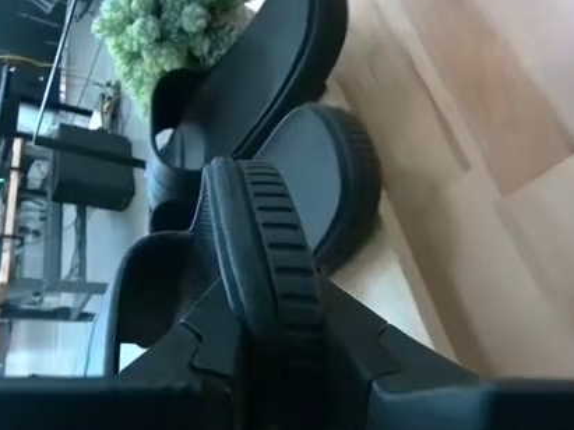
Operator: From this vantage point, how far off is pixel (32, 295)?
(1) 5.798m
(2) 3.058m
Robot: (2)
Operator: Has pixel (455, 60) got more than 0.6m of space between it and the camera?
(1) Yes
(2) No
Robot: (2)
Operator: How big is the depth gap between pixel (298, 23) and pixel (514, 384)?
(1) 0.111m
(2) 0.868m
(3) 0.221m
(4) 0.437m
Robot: (3)
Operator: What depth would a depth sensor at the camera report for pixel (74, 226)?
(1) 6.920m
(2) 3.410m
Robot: (2)
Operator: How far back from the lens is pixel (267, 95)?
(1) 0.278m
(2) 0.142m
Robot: (1)
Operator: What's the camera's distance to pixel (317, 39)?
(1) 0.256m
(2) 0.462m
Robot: (1)
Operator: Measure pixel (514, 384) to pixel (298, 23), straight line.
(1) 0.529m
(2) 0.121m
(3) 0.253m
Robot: (3)
